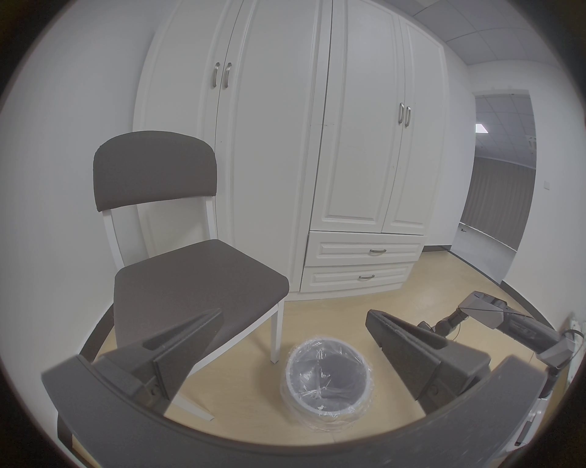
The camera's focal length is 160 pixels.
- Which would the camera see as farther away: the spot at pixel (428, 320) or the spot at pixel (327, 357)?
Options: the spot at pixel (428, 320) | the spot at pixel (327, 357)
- the spot at pixel (428, 320)
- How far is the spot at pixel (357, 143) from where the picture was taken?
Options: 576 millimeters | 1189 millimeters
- 576 millimeters
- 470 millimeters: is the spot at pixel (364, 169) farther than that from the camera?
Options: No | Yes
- Yes
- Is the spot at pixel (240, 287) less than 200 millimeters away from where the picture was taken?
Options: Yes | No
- No
